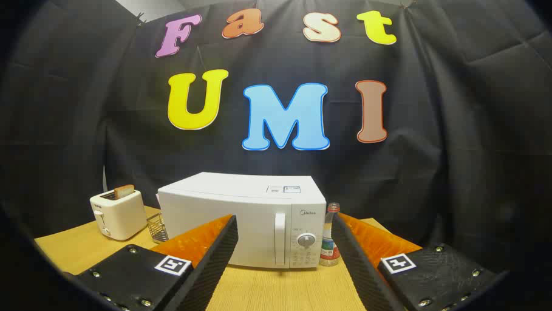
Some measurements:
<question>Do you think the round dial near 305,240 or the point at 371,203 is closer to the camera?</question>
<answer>The round dial near 305,240</answer>
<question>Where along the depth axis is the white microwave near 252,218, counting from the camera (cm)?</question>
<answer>39.4cm</answer>
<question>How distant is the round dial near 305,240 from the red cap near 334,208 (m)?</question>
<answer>0.106m</answer>
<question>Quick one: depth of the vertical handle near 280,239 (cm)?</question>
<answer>38.6cm</answer>
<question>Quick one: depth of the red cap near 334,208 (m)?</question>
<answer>0.423m</answer>
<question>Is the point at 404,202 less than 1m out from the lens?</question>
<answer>Yep</answer>
